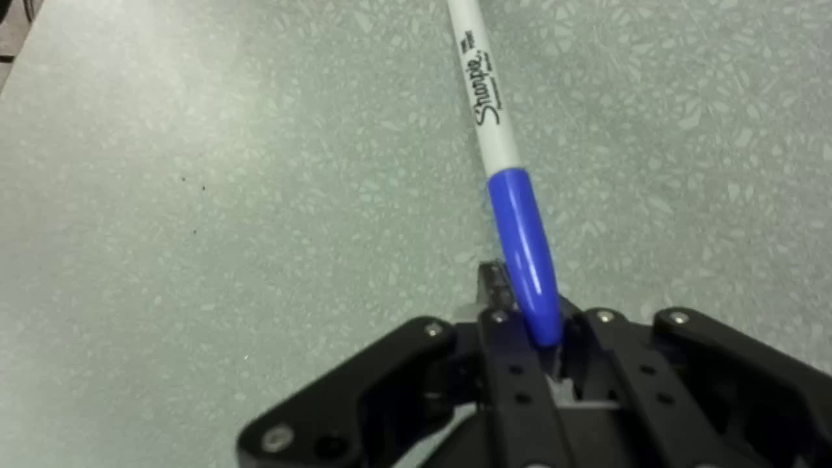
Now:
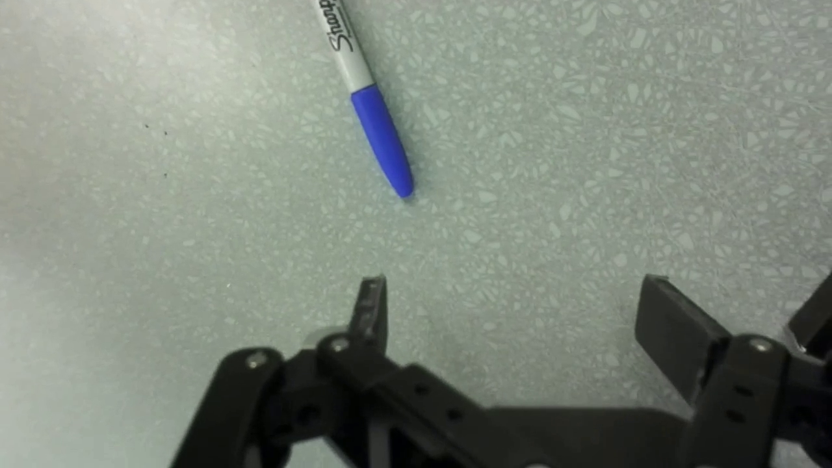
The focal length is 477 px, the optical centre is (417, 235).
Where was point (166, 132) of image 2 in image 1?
[204, 187]
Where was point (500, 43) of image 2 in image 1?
[593, 129]
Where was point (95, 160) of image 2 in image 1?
[116, 210]
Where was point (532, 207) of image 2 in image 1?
[610, 300]
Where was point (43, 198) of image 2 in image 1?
[47, 245]
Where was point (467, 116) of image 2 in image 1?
[547, 200]
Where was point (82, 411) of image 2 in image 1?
out of view
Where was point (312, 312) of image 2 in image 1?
hidden
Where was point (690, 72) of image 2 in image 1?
[801, 176]
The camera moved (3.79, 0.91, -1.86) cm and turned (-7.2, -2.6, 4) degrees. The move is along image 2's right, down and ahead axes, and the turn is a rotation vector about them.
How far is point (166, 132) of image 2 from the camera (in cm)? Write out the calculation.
Match in image 1: (204, 187)
Lens distortion: small
With the camera's turn undone = (204, 187) rotated by (7.2, 2.6, -4) degrees = (221, 141)
Shift in x = 221 - 166 = 55 px
Pixels from centre = 221 - 417 = -196 px
Depth = (focal length × move right - pixels from centre × move ahead) / shift = (477 × 3.79 - (-196) × (-1.86)) / 55 = (1807.83 - 364.56) / 55 = 1443.27 / 55 = 26.2 cm
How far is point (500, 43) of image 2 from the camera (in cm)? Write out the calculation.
Match in image 1: (593, 129)
Lens distortion: small
With the camera's turn undone = (593, 129) rotated by (7.2, 2.6, -4) degrees = (615, 48)
Shift in x = 615 - 500 = 115 px
Pixels from centre = 615 - 417 = 198 px
Depth = (focal length × move right - pixels from centre × move ahead) / shift = (477 × 3.79 - 198 × (-1.86)) / 115 = (1807.83 - (-368.28)) / 115 = 2176.11 / 115 = 18.9 cm
